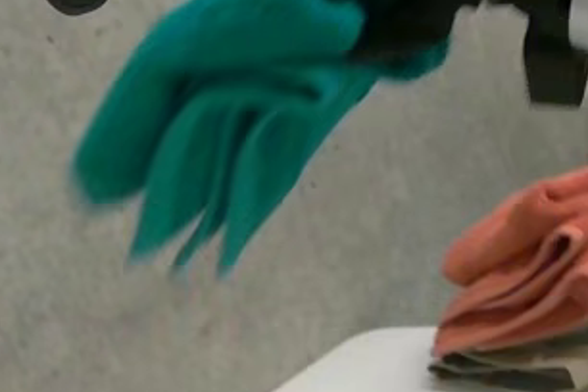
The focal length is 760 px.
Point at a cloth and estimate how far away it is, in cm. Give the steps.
Location: (533, 268)
Edges: (528, 189), (570, 329)
Size in the image = sqrt((570 - 528)**2 + (329 - 189)**2) = 146 px
True size ~ 12.2 cm
Distance = focal length * true size / size in the image = 760 * 12.2 / 146 = 63.5 cm
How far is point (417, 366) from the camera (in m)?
0.82
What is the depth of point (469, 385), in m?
0.74
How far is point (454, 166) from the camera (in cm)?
127.0
